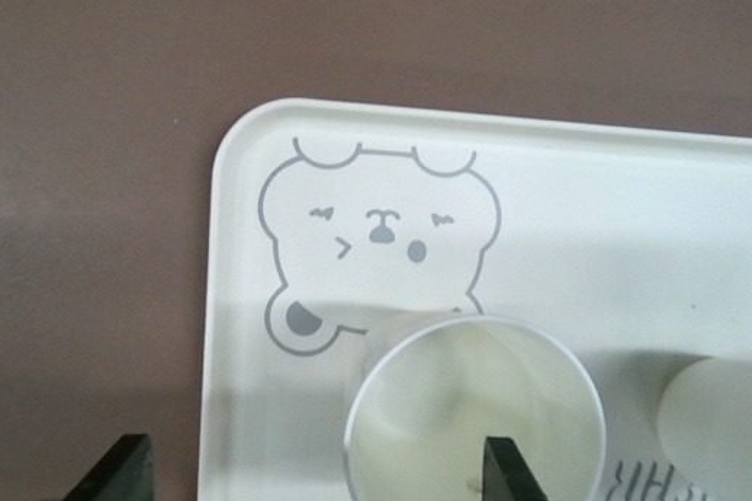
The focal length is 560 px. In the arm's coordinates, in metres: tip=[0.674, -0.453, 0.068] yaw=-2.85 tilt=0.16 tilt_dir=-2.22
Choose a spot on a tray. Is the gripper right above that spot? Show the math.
Tray: at (656, 249)
Where the gripper would land: (307, 405)
Error right in the picture: about 0.158 m
Error up in the picture: about 0.062 m
Picture right, in the arm's axes = (cos(yaw), sin(yaw)) = (cos(-2.85), sin(-2.85)) = (-0.958, -0.287)
Picture up, in the arm's axes = (-sin(yaw), cos(yaw)) = (0.287, -0.958)
Move = error right * picture right + error up * picture up = 0.158 * (-0.958, -0.287) + 0.062 * (0.287, -0.958) = (-0.134, -0.105) m
Goal = tip + move = (0.674, -0.453) + (-0.134, -0.105) = (0.540, -0.558) m
Distance to move = sqrt((-0.134)^2 + (-0.105)^2) = 0.170 m
Lined up (within 0.02 m)? 0.170 >= 0.02, so no
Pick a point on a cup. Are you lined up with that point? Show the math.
Cup: at (443, 382)
Where the gripper would land: (307, 405)
Error right in the picture: about 0.058 m
Error up in the picture: about 0.007 m
Picture right, in the arm's axes = (cos(yaw), sin(yaw)) = (cos(-2.85), sin(-2.85)) = (-0.958, -0.287)
Picture up, in the arm's axes = (-sin(yaw), cos(yaw)) = (0.287, -0.958)
Move = error right * picture right + error up * picture up = 0.058 * (-0.958, -0.287) + 0.007 * (0.287, -0.958) = (-0.054, -0.023) m
Goal = tip + move = (0.674, -0.453) + (-0.054, -0.023) = (0.620, -0.476) m
Distance to move = sqrt((-0.054)^2 + (-0.023)^2) = 0.059 m
Lined up (within 0.02 m)? 0.059 >= 0.02, so no
